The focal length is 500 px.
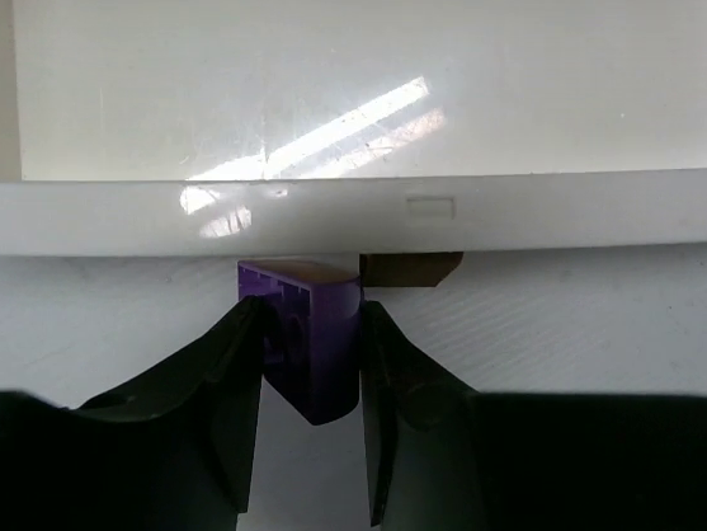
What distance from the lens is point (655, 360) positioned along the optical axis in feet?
0.572

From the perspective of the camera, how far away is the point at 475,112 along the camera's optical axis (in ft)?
0.540

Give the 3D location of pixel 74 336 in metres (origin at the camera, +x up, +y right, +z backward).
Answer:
(-0.024, -0.094, -0.163)

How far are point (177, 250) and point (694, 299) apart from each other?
0.171 m

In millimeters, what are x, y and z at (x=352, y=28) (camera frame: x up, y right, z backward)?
(77, 0, -160)

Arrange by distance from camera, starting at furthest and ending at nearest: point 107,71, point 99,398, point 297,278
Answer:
point 107,71 > point 297,278 > point 99,398

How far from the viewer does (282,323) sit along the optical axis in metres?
0.128

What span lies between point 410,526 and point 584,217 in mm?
61

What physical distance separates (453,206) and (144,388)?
0.203 feet

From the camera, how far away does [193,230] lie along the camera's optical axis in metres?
0.089

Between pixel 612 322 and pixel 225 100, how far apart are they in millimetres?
149

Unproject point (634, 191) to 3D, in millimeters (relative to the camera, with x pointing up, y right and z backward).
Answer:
(14, 51, -92)

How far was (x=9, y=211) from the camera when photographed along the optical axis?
8.7 cm

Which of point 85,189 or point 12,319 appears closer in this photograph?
point 85,189

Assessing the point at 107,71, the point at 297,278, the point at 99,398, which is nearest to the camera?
the point at 99,398

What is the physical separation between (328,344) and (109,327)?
0.087 m

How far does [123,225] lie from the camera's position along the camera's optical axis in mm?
88

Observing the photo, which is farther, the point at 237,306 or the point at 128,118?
the point at 128,118

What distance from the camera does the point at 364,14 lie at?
0.160 m

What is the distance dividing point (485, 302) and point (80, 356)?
0.137 m

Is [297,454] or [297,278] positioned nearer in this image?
[297,278]

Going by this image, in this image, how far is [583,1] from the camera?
0.537 feet

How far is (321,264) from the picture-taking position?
0.452 feet
